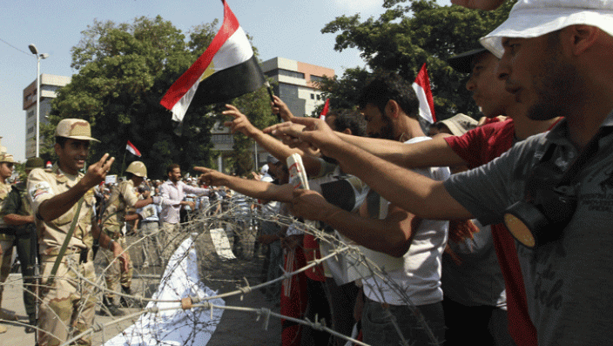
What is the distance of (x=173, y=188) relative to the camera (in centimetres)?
884

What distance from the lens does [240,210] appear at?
8.19 ft

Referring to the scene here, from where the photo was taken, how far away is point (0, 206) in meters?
6.11

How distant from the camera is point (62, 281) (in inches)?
128

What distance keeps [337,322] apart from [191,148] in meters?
27.0

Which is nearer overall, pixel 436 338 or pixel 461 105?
pixel 436 338

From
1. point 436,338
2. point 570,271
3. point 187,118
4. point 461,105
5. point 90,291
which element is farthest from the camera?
point 187,118

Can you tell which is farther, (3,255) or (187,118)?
(187,118)

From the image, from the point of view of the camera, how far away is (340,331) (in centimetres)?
349

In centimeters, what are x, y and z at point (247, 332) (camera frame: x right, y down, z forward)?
(-47, 128, 352)

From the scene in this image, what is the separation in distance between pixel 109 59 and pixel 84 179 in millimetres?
26708

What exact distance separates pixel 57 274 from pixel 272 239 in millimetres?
1781

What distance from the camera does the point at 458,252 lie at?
8.15ft

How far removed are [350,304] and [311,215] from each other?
6.24 ft

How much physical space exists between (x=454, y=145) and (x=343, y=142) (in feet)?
2.17

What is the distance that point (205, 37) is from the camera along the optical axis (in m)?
30.1

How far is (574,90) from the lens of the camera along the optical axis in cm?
114

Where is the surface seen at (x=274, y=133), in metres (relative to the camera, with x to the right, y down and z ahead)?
(-0.22, -0.27, 2.97)

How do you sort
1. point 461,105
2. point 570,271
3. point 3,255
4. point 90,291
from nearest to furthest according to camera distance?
point 570,271 → point 90,291 → point 3,255 → point 461,105

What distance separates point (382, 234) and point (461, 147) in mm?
606

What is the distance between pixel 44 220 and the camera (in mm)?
3270

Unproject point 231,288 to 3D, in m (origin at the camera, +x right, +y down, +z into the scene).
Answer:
(-0.50, 0.76, 2.90)

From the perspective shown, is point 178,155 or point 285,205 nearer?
point 285,205
